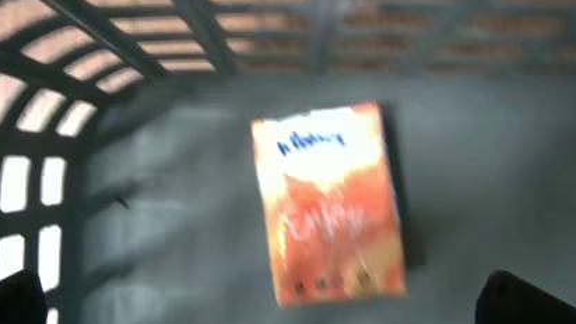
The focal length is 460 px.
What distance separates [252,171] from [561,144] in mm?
135

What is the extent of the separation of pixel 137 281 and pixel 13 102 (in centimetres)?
10.2

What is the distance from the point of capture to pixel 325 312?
0.684 ft

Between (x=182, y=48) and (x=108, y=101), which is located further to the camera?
(x=108, y=101)

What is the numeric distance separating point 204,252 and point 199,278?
0.012 meters

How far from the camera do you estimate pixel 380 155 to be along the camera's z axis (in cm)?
18.0

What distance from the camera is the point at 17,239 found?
0.535 ft

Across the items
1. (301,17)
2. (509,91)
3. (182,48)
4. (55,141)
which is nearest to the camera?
(301,17)

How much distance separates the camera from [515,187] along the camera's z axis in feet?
0.672

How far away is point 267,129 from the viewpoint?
0.179 m

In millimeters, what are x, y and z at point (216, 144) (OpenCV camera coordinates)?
(-33, -8, 206)

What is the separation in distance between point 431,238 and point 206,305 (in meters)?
0.105

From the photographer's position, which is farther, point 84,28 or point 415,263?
point 415,263

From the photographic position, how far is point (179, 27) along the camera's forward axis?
0.134 meters

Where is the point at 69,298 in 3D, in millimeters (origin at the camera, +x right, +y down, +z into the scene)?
(-97, 60, 196)

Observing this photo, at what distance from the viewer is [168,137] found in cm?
20.6

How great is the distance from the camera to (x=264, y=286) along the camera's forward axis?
20.9 centimetres

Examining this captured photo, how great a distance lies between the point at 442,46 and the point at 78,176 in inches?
6.25

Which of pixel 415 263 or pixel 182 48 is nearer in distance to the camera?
pixel 182 48

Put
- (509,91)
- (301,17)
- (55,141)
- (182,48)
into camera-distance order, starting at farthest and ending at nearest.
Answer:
(509,91), (55,141), (182,48), (301,17)

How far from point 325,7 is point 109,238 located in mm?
148

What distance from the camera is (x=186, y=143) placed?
0.678 ft

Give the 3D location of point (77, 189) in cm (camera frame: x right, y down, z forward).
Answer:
(-9.4, 1.2, 19.8)
